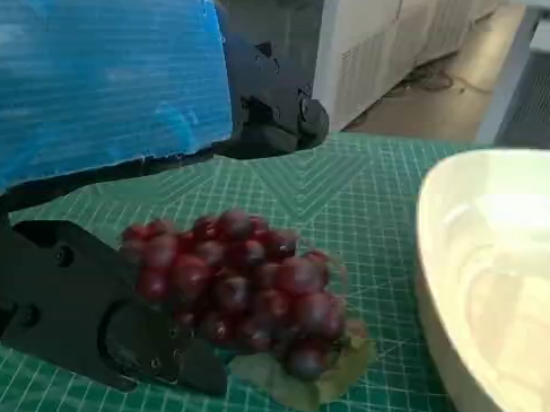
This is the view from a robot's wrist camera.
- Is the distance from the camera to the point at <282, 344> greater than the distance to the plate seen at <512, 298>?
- No.
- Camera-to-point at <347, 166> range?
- ~0.383 m.
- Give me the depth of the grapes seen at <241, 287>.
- ~0.194 m.
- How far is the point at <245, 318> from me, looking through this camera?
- ~0.193 m.
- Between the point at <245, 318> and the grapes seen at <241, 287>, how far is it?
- ~0.014 m.
